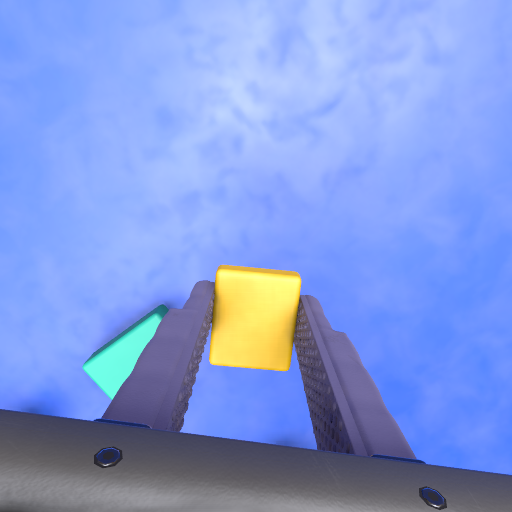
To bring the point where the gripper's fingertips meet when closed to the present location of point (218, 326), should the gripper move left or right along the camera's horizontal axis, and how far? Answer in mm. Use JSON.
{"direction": "left", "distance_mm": 19}

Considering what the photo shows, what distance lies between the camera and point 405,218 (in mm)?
329

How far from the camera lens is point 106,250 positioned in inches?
13.17

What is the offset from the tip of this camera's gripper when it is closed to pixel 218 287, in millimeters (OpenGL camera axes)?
(-19, 13, 17)

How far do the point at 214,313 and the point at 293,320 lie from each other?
0.042 m

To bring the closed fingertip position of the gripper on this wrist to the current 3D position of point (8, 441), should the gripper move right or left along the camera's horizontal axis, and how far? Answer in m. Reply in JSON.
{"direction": "left", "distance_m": 0.043}

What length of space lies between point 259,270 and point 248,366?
0.053m

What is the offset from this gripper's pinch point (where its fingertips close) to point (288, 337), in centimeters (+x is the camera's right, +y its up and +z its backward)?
(1.8, -1.4, 1.1)

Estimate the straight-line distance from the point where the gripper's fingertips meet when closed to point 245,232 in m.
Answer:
0.135

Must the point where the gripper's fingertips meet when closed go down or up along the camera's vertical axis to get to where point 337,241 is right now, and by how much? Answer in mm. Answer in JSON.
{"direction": "up", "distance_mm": 42}

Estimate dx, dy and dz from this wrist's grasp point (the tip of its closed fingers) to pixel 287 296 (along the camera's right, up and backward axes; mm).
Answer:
(17, 8, 16)

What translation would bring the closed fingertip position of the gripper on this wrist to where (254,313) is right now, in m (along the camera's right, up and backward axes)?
(0.000, -0.001, 0.014)

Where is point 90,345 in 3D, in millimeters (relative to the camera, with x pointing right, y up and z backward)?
(-161, -87, -356)

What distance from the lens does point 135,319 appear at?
1.148 ft

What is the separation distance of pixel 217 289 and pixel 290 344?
4.9cm

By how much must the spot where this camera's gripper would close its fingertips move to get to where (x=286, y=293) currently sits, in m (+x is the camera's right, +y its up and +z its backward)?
(0.016, 0.010, 0.016)

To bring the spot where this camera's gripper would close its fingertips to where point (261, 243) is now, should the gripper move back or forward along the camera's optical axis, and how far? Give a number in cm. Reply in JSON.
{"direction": "forward", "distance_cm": 12.8}

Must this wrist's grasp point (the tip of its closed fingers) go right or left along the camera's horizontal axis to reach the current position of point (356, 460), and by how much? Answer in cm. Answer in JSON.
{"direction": "right", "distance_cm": 2.1}

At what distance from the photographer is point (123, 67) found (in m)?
0.300

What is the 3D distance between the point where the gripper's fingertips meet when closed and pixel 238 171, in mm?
154
